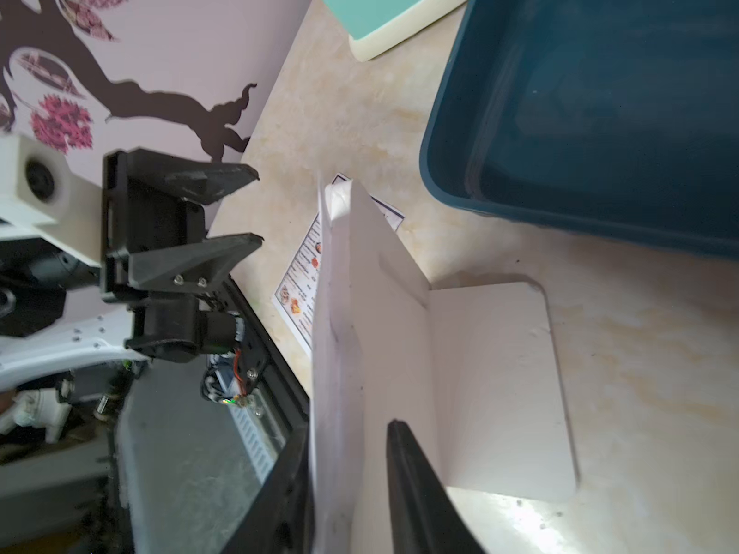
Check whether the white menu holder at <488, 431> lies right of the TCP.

yes

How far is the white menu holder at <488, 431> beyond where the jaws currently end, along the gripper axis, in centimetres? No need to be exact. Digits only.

11

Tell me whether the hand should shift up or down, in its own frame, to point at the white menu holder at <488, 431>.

down

